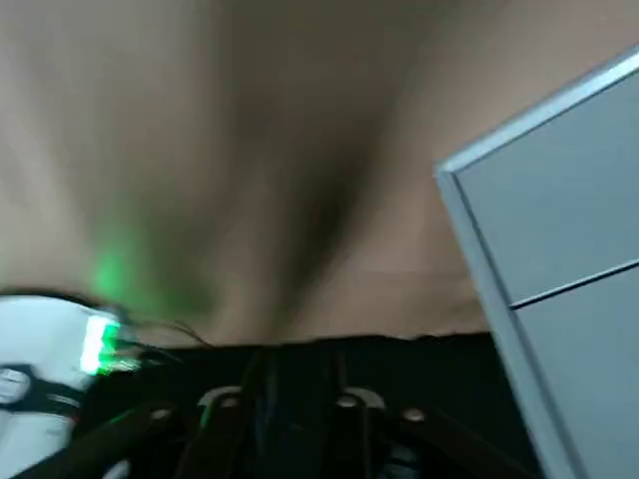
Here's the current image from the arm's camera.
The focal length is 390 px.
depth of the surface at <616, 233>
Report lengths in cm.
I'd say 28.1 cm.
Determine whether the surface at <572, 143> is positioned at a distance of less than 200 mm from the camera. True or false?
False
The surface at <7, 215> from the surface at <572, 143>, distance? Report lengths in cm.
The distance is about 52.7 cm.
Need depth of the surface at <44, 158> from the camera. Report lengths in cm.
Estimated at 33.1 cm.
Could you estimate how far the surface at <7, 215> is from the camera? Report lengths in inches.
I'd estimate 15.1 in.
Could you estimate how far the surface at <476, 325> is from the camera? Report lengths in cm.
About 85.7 cm from the camera.
